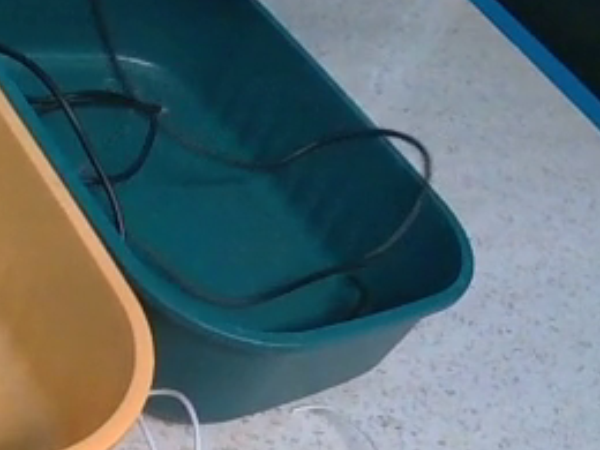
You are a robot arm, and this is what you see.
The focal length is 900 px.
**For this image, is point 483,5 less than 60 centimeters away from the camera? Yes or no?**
no

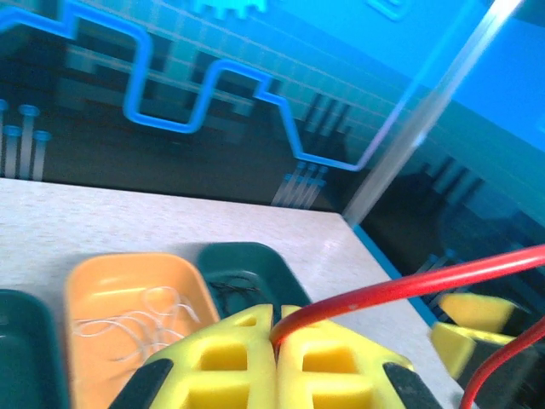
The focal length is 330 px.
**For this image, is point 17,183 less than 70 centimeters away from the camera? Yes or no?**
yes

